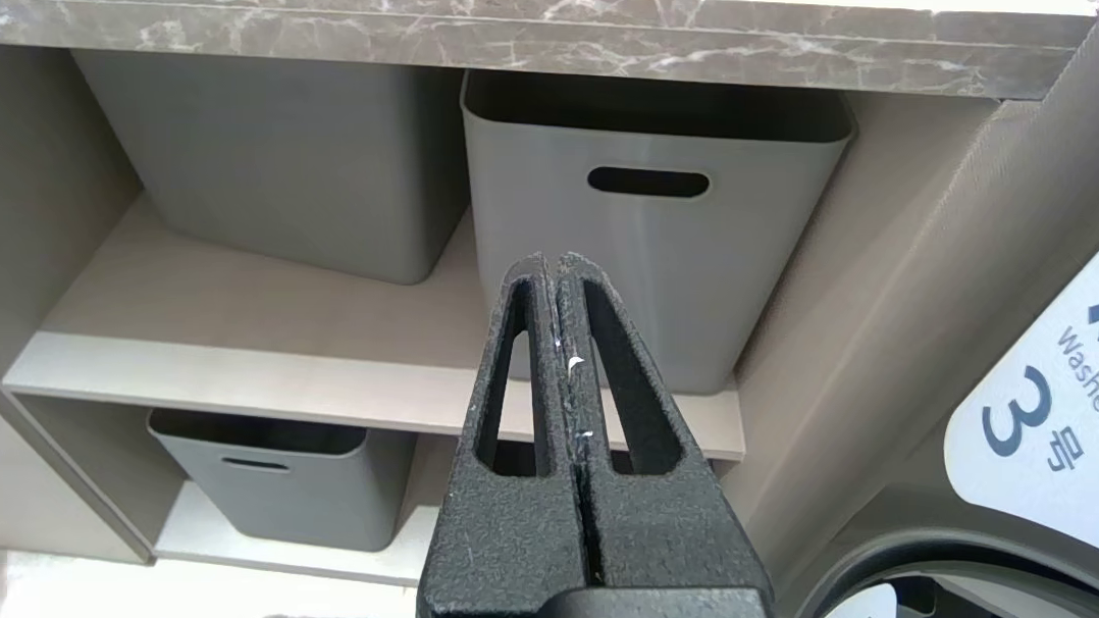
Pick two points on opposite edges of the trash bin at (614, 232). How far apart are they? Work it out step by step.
Physical size ~ 23.4 cm
Edges: (475, 225), (794, 243)
Apparent size = sqrt((794 - 475)**2 + (243 - 225)**2) = 320 px
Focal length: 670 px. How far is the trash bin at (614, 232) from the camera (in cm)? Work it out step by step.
Distance from the camera = focal length * physical size / apparent size = 670 * 23.4 / 320 = 49.0 cm
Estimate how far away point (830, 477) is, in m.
0.519
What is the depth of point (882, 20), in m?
0.265
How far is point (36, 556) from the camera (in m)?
0.979
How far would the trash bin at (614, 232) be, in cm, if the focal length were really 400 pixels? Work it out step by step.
Distance from the camera = focal length * physical size / apparent size = 400 * 23.4 / 320 = 29.2 cm
